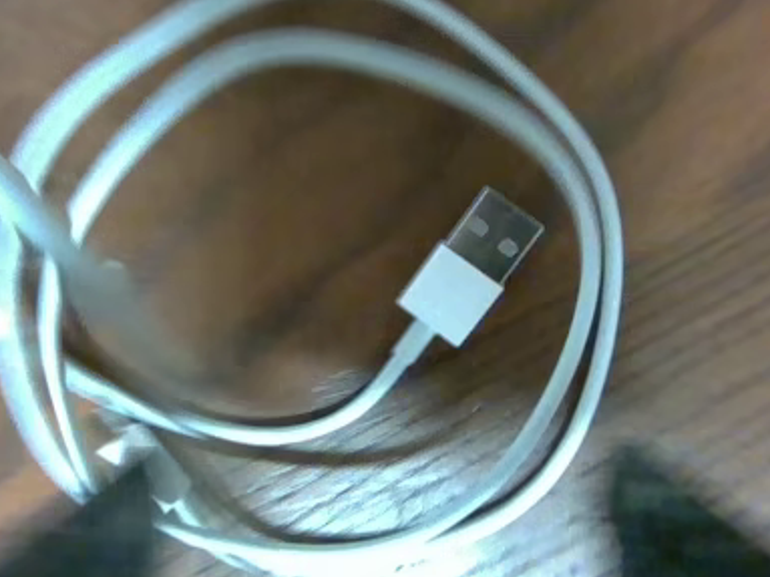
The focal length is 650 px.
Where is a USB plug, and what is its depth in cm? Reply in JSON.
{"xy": [449, 296], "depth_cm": 11.4}
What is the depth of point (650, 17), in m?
0.107
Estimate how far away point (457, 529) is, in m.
0.120
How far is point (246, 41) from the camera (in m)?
0.116
